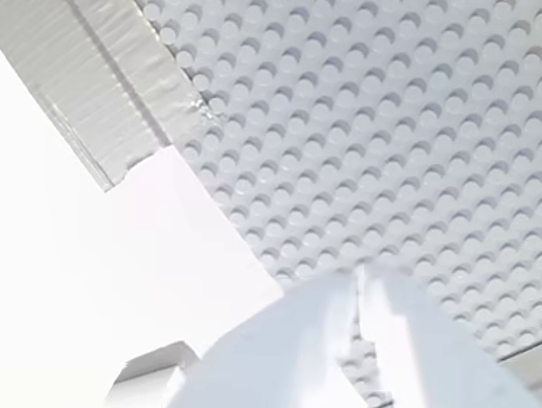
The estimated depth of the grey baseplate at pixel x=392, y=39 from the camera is 19.3 centimeters.
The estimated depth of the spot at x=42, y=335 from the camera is 27.5 centimeters.
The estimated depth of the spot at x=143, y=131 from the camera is 22.3 centimeters.
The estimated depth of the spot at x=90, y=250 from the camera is 25.1 centimeters.
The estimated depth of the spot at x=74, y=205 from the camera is 24.3 centimeters.
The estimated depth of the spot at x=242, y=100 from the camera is 21.1 centimeters.
